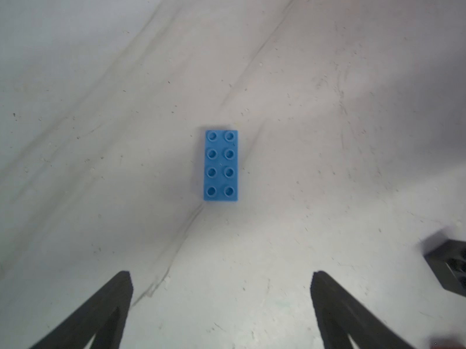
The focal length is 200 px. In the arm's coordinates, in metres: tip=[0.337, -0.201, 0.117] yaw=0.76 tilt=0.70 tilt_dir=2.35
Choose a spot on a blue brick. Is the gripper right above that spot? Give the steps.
Blue brick: at (222, 140)
Spot straight below the gripper: (226, 252)
Offset right in the image ≈ -0.004 m
Offset up in the image ≈ 0.098 m
Image right, in the arm's axes = (cos(yaw), sin(yaw)) = (cos(0.76), sin(0.76)) = (0.725, 0.689)
Image up, in the arm's axes = (-sin(yaw), cos(yaw)) = (-0.689, 0.725)
Move = offset right * image right + offset up * image up = -0.004 * (0.725, 0.689) + 0.098 * (-0.689, 0.725) = (-0.070, 0.068) m
Goal = tip + move = (0.337, -0.201) + (-0.070, 0.068) = (0.267, -0.133) m
Distance to move = sqrt((-0.070)^2 + 0.068^2) = 0.098 m
Lined up (within 0.02 m)? 0.098 >= 0.02, so no
